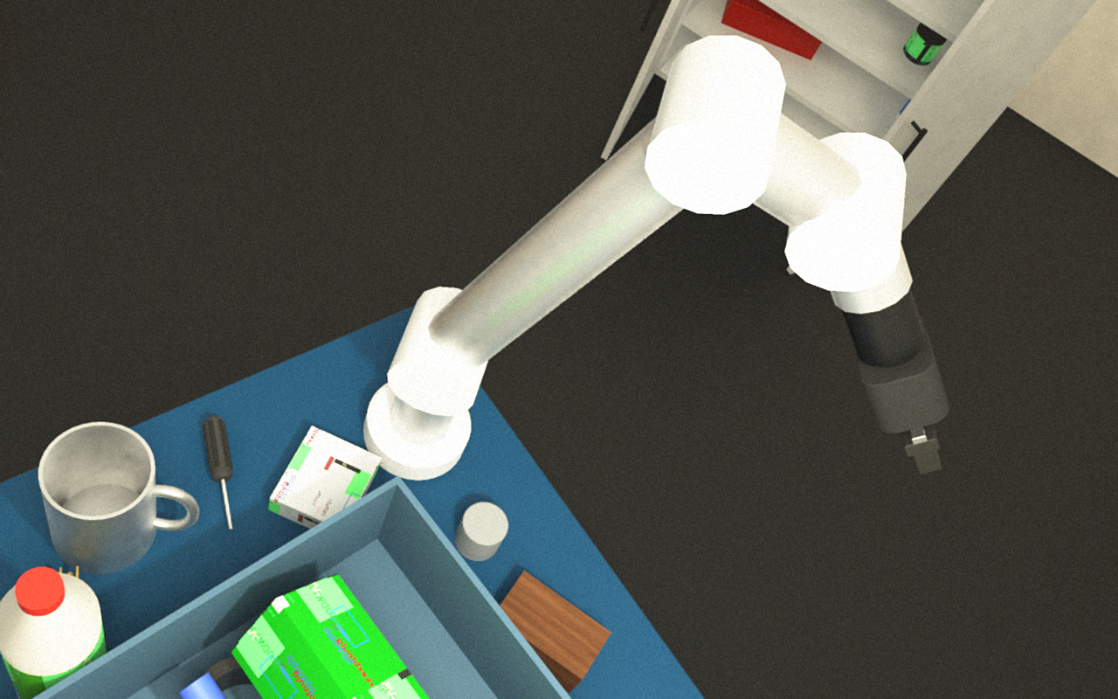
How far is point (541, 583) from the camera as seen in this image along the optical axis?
3.409 feet

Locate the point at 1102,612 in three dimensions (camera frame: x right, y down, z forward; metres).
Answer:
(1.051, 0.509, 2.210)

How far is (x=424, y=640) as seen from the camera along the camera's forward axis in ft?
3.351

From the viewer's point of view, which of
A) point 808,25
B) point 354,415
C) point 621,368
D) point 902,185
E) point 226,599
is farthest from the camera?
point 808,25

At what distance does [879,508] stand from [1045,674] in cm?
41.4

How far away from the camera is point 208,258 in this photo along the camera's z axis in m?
2.085

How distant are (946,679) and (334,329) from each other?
1.263m

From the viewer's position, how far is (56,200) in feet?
6.765

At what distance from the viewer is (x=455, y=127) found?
7.957 feet

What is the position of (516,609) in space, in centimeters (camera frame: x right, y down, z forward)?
(-3.8, 23.2, 101.9)

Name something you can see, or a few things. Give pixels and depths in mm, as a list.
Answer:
- box (323,479): 1051 mm
- mug (103,487): 1015 mm

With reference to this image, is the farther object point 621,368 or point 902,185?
point 621,368

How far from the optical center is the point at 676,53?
8.944 ft

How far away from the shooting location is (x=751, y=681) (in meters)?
1.933

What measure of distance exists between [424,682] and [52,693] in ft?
1.025

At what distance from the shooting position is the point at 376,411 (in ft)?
3.590

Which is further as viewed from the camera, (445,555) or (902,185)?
(445,555)

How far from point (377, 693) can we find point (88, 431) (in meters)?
0.321
